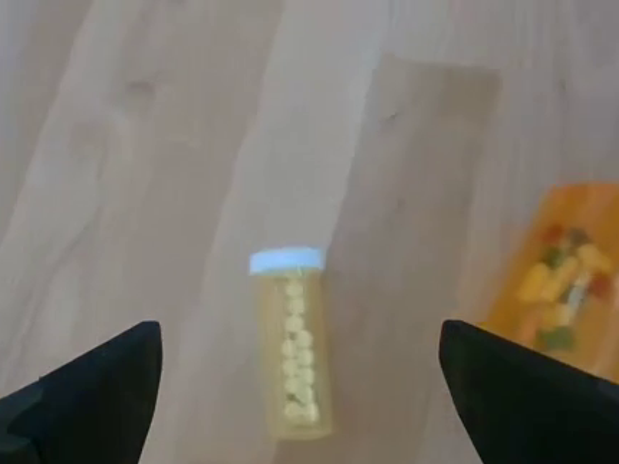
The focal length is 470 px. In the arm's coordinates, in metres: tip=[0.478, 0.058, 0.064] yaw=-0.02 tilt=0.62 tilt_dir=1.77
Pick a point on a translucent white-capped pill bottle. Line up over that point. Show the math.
Translucent white-capped pill bottle: pixel (287, 267)
Spot straight below the gripper: (315, 357)
Gap right in the picture ≈ -0.008 m
Gap up in the picture ≈ 0.028 m
Picture right, in the arm's axes = (cos(yaw), sin(yaw)) = (cos(-0.02), sin(-0.02)) = (1.000, -0.020)
Picture up, in the arm's axes = (-sin(yaw), cos(yaw)) = (0.020, 1.000)
Move = gap right × picture right + gap up × picture up = -0.008 × (1.000, -0.020) + 0.028 × (0.020, 1.000) = (-0.007, 0.028) m
New position = tip + move = (0.478, 0.058) + (-0.007, 0.028) = (0.471, 0.086) m
Length of the move = √((-0.007)² + 0.028²) = 0.029 m
Lined up before moving (within 0.02 m)? 0.029 ≥ 0.02, so no
